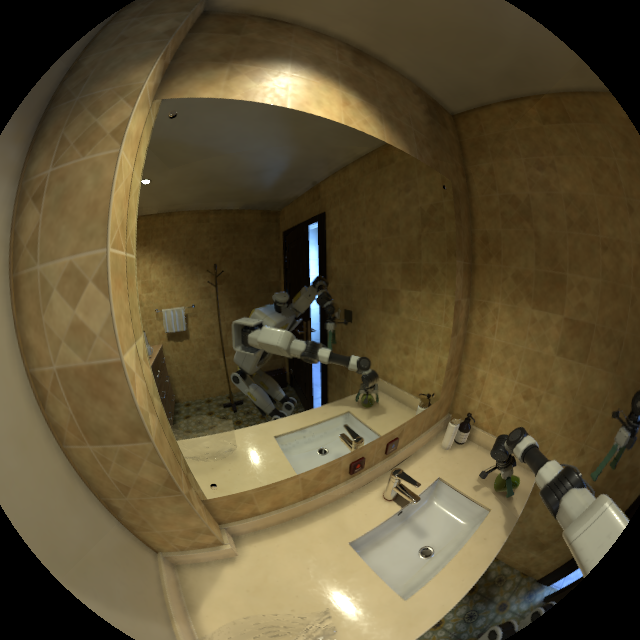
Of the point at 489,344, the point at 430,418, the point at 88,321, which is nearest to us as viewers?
the point at 88,321

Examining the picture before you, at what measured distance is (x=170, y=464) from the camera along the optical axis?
0.987 feet

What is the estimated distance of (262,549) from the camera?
0.412 m

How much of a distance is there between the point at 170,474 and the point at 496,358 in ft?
3.764

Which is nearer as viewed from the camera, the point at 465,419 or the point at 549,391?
the point at 549,391

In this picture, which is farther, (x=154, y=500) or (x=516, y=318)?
(x=516, y=318)

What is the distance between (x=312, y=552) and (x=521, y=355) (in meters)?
1.040

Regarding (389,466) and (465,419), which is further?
(465,419)

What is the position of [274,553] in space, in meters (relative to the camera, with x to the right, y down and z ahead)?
(-0.140, 0.718, 0.402)

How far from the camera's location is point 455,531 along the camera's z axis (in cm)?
47.1

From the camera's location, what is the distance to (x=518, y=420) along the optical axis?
624mm

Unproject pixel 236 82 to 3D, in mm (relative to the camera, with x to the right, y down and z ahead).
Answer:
(-179, -510, 255)

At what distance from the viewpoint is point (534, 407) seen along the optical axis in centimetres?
56.3

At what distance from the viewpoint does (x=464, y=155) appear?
0.677 m

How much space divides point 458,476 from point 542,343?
0.636 meters

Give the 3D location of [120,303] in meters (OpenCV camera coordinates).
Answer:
(-0.302, -0.025, 0.241)

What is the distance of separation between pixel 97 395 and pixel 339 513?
78.5cm

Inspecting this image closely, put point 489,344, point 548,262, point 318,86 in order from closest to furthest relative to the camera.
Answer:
point 318,86 < point 548,262 < point 489,344

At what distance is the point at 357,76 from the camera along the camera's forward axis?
1.230 feet

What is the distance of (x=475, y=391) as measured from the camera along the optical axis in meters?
0.836

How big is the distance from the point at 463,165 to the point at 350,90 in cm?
66.2

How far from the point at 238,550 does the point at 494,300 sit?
4.327 feet

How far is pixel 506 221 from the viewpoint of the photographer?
0.614 m
